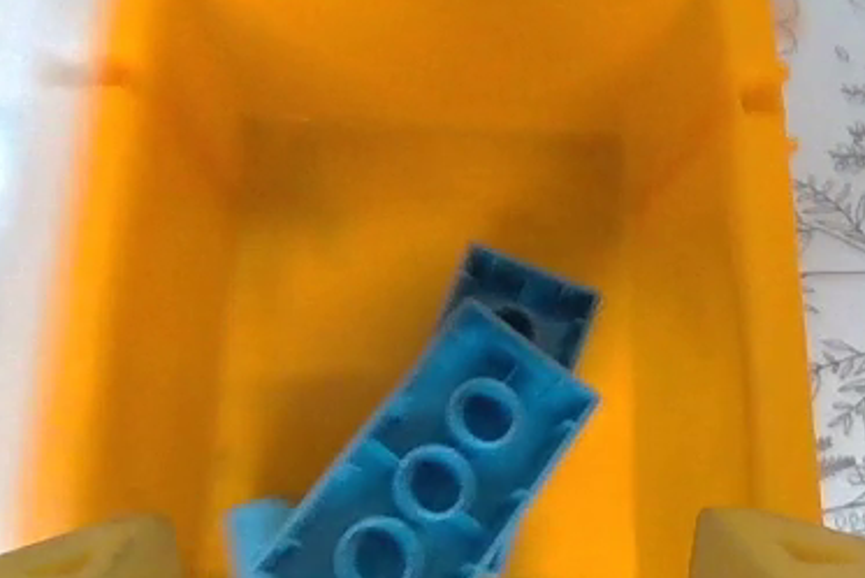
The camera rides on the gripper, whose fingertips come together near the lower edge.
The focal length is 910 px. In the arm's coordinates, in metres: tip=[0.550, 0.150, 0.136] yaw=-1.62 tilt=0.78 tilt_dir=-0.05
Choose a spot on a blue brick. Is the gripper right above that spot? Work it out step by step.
Blue brick: at (404, 523)
Going straight down, the gripper lands at: (435, 547)
Offset right in the picture ≈ -0.005 m
Offset up in the picture ≈ 0.004 m
Picture right, in the arm's axes = (cos(yaw), sin(yaw)) = (cos(-1.62), sin(-1.62)) = (-0.049, -0.999)
Picture up, in the arm's axes = (-sin(yaw), cos(yaw)) = (0.999, -0.049)
Move = offset right · picture right + offset up · picture up = -0.005 · (-0.049, -0.999) + 0.004 · (0.999, -0.049) = (0.004, 0.005) m
New position = tip + move = (0.550, 0.150) + (0.004, 0.005) = (0.554, 0.155) m
Distance to move = √(0.004² + 0.005²) = 0.006 m
Lined up (within 0.02 m)? 0.006 < 0.02, so yes
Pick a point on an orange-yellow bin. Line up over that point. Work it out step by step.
Orange-yellow bin: at (342, 96)
Going straight down, the gripper lands at: (435, 547)
Offset right in the picture ≈ -0.020 m
Offset up in the picture ≈ 0.101 m
Picture right, in the arm's axes = (cos(yaw), sin(yaw)) = (cos(-1.62), sin(-1.62)) = (-0.049, -0.999)
Picture up, in the arm's axes = (-sin(yaw), cos(yaw)) = (0.999, -0.049)
Move = offset right · picture right + offset up · picture up = -0.020 · (-0.049, -0.999) + 0.101 · (0.999, -0.049) = (0.102, 0.015) m
New position = tip + move = (0.550, 0.150) + (0.102, 0.015) = (0.652, 0.165) m
Distance to move = √(0.102² + 0.015²) = 0.103 m
Already lined up (within 0.02 m)? 0.103 ≥ 0.02, so no
